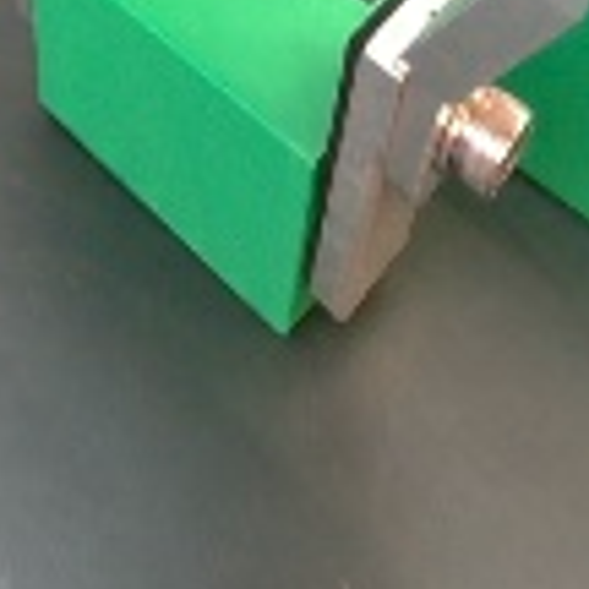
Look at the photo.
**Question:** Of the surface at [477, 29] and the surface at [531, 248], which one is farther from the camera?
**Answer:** surface at [531, 248]

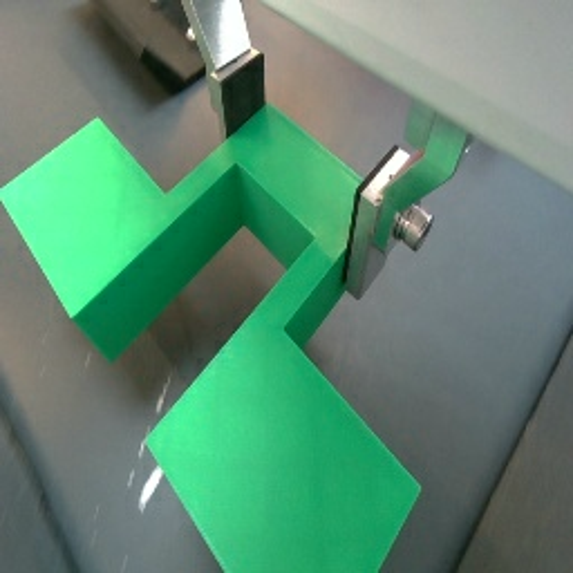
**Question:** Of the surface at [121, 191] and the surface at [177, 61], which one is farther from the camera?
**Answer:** surface at [177, 61]

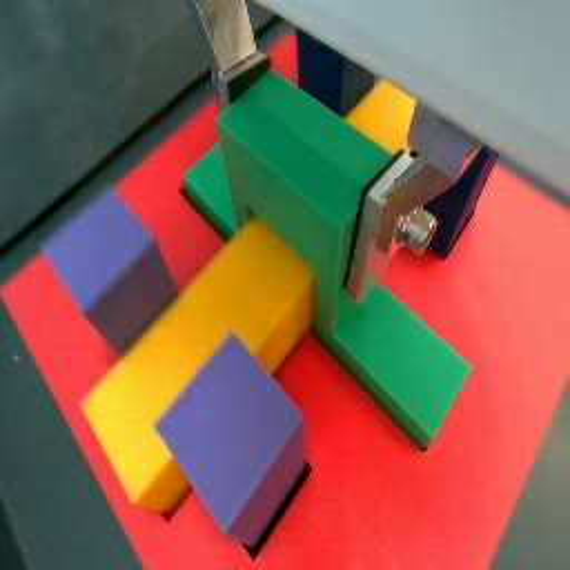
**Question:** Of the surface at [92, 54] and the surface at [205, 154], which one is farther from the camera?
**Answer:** surface at [92, 54]

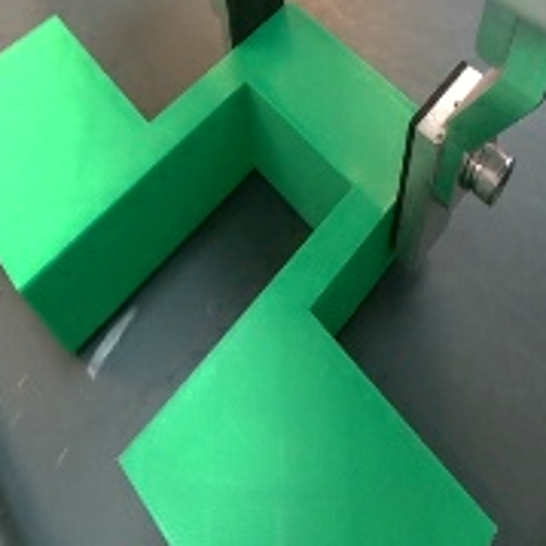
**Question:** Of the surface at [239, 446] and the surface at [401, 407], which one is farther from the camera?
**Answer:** surface at [401, 407]

